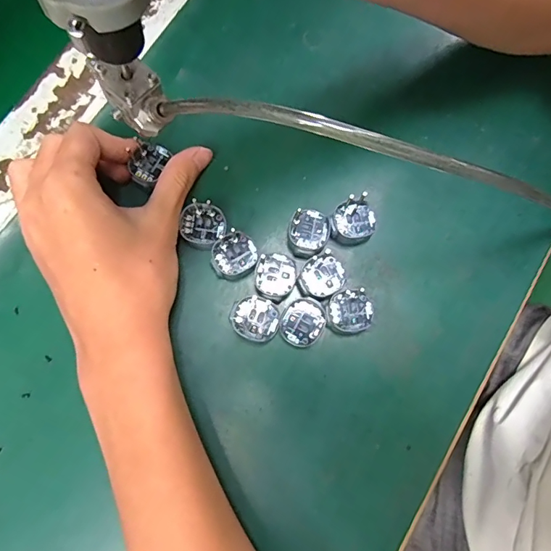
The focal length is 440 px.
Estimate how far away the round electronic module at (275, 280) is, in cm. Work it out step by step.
Endpoints: (275, 252), (275, 302)
Real size ≈ 2.9 cm
Size in the image = 302 - 252 = 50 px
Depth = focal length × real size / size in the image = 440 × 2.9 / 50 = 25.5 cm
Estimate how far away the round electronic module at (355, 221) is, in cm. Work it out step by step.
Endpoints: (352, 194), (352, 245)
Real size ≈ 3.2 cm
Size in the image = 245 - 194 = 51 px
Depth = focal length × real size / size in the image = 440 × 3.2 / 51 = 27.6 cm
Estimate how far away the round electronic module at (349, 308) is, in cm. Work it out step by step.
Endpoints: (326, 311), (373, 311)
Real size ≈ 2.8 cm
Size in the image = 373 - 326 = 47 px
Depth = focal length × real size / size in the image = 440 × 2.8 / 47 = 26.2 cm
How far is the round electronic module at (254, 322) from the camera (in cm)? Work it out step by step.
Endpoints: (229, 319), (279, 319)
Real size ≈ 2.9 cm
Size in the image = 279 - 229 = 50 px
Depth = focal length × real size / size in the image = 440 × 2.9 / 50 = 25.5 cm
